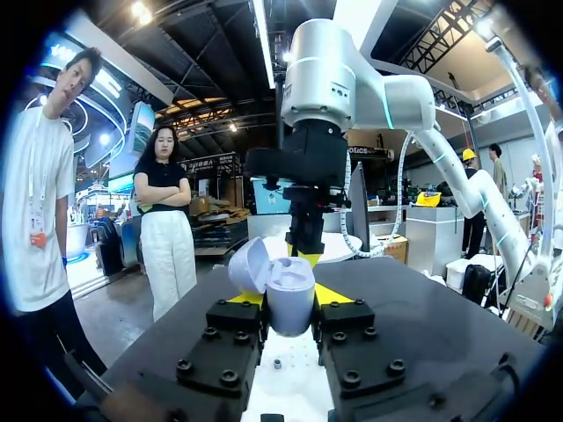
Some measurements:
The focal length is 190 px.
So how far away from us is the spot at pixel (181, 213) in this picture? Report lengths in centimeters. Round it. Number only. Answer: 100
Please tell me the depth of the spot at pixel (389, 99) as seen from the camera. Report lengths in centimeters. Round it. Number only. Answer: 19
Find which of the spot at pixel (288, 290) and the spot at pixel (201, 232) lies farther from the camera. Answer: spot at pixel (201, 232)
